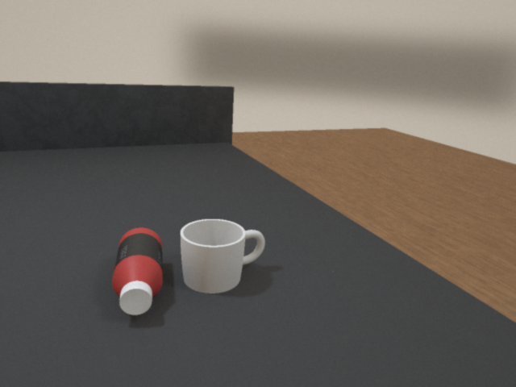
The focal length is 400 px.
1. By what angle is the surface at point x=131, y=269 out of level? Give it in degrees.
31
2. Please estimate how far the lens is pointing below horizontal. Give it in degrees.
20
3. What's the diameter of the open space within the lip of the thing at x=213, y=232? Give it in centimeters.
7
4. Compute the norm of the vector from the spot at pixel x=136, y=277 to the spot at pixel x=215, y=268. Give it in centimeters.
8
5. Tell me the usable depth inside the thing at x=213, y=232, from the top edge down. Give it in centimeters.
5
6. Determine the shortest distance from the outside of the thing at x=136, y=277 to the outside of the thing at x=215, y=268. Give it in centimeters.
2
